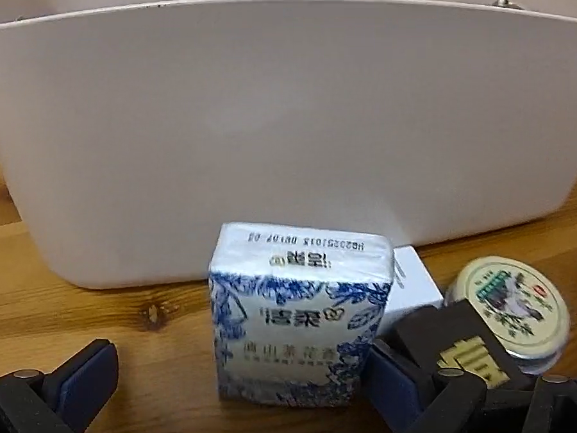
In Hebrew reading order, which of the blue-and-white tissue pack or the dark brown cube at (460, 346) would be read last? the blue-and-white tissue pack
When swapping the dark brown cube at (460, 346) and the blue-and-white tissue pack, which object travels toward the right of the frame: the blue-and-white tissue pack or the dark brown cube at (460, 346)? the blue-and-white tissue pack
